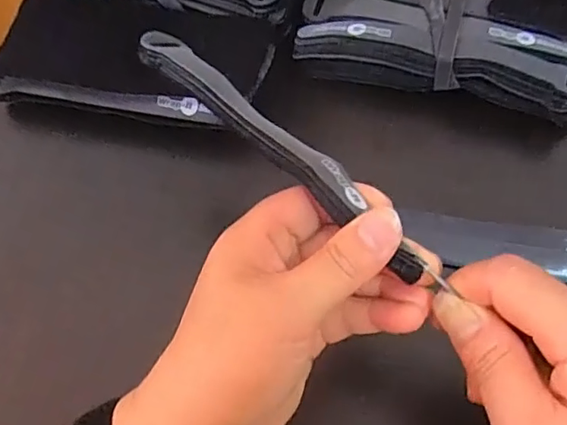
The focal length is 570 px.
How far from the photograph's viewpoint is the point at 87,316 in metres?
0.379

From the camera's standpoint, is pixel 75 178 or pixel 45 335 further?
pixel 75 178

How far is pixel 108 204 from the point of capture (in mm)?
403

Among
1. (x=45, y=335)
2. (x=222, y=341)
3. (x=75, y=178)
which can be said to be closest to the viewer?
(x=222, y=341)

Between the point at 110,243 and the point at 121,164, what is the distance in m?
0.058

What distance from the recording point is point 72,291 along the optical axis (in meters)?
0.380

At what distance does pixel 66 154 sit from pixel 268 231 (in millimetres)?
227

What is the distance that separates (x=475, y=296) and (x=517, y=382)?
36 mm

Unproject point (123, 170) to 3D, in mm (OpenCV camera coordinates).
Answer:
(-115, -30, 408)

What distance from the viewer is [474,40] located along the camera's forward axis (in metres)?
0.382

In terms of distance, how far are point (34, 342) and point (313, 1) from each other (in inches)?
11.97

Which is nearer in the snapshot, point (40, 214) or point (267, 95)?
point (40, 214)

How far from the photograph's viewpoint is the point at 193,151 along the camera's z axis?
0.412 meters

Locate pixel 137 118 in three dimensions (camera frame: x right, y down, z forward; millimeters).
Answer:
(-105, -67, 410)

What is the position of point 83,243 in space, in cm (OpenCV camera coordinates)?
(-13.8, 2.1, 39.4)

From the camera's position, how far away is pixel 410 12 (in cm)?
39.8

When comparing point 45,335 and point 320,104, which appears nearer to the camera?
point 45,335

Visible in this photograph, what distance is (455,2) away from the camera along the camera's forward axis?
1.298ft

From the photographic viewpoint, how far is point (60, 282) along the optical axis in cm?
38.0

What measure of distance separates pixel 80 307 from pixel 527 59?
337 mm

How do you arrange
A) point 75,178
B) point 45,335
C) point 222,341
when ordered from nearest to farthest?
point 222,341, point 45,335, point 75,178

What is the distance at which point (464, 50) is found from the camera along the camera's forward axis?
0.380 metres

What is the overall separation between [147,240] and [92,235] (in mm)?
38
